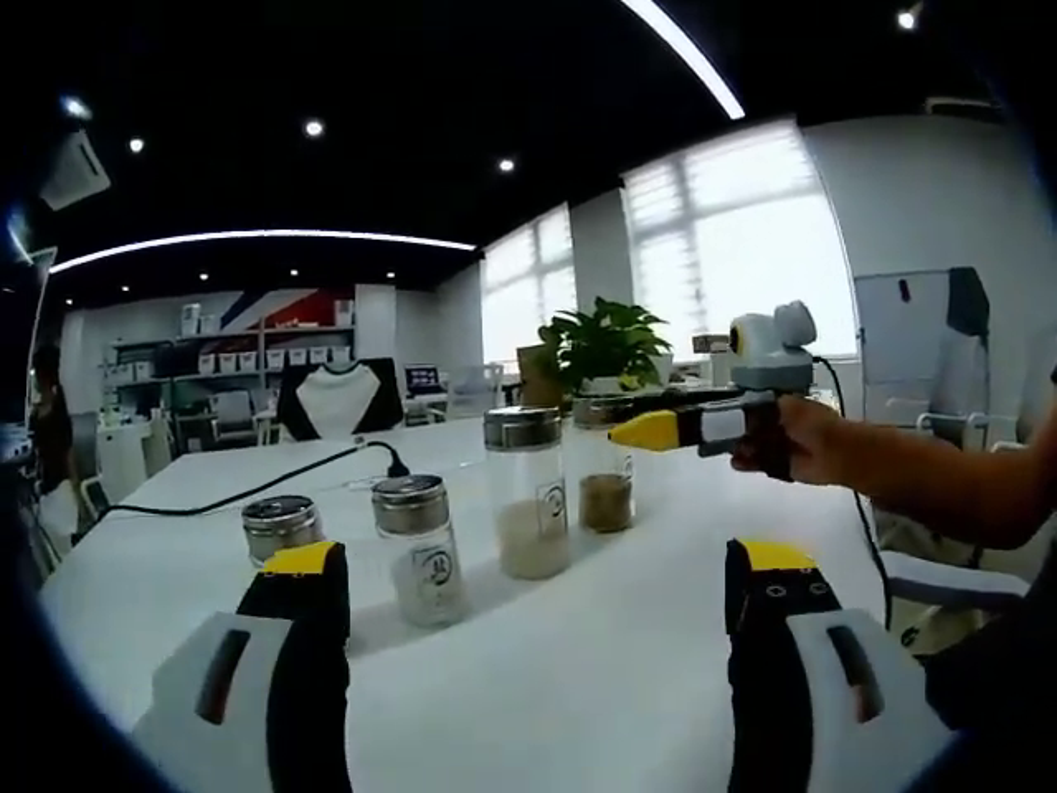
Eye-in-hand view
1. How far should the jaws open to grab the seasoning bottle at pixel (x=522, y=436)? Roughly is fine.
Close to 5 centimeters.
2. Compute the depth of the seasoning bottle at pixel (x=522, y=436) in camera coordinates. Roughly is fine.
Roughly 22 centimeters from the viewpoint.
